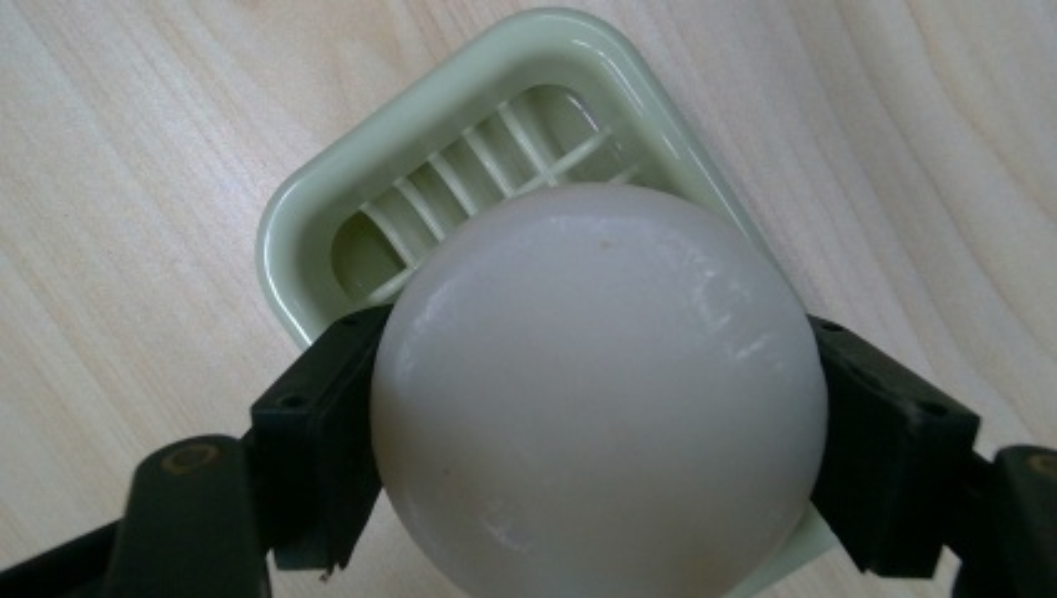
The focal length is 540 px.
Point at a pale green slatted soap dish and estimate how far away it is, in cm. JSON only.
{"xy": [544, 110], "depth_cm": 11.5}
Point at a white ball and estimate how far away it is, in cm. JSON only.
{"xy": [599, 402], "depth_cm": 7.1}
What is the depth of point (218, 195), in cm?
13.5
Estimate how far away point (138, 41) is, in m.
0.130
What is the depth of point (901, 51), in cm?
12.6
